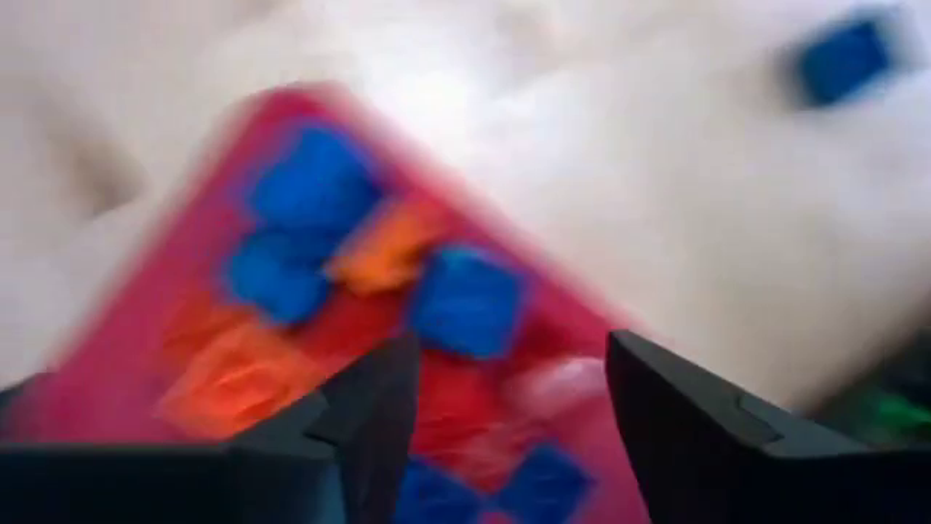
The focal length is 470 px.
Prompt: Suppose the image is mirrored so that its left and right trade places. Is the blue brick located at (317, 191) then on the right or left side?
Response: Right.

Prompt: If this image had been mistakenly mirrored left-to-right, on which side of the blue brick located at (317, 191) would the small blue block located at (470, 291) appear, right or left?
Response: Left.

